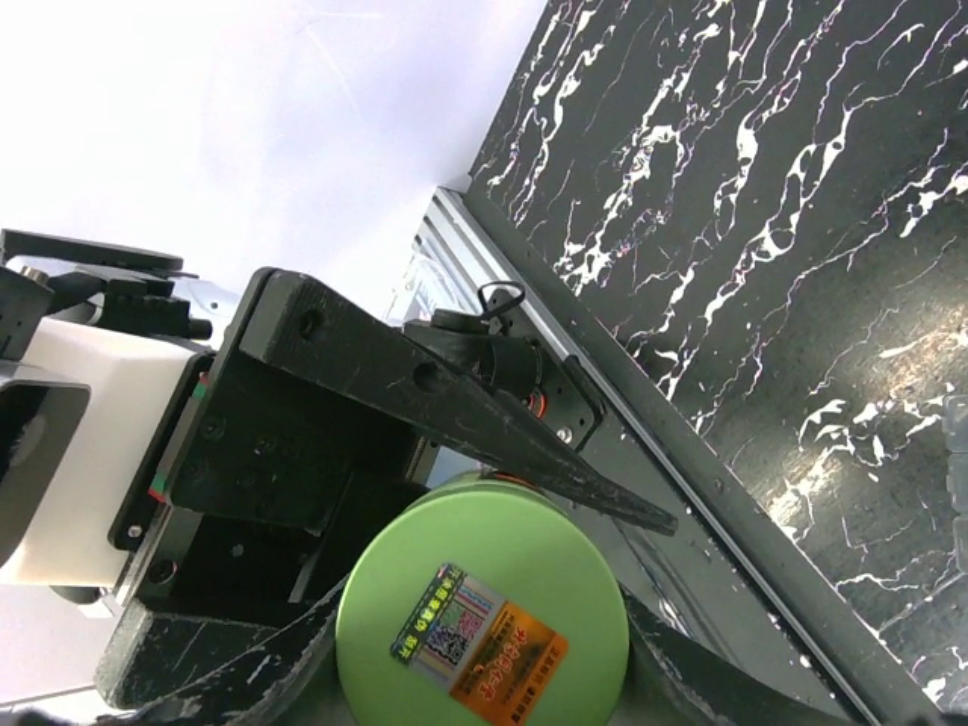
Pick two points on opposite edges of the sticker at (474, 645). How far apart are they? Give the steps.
Actual size ≈ 2.3 cm
Edges: (417, 608), (543, 690)
Size in pixels = √((543 - 417)² + (690 - 608)²) = 150 px
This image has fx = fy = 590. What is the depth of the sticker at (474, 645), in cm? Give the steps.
Distance from the camera = focal length · actual size / size in pixels = 590 · 2.3 / 150 = 9.0 cm
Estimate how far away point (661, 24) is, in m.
0.441
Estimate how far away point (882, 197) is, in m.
0.325
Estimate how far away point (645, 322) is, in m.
0.461
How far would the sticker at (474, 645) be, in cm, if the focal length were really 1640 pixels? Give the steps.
Distance from the camera = focal length · actual size / size in pixels = 1640 · 2.3 / 150 = 25.1 cm
